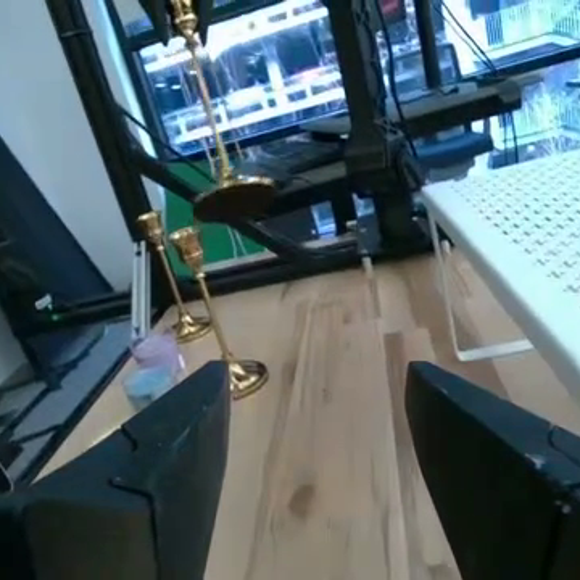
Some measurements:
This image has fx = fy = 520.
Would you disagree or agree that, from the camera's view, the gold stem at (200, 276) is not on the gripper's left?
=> disagree
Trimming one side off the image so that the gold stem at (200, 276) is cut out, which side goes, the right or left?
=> left
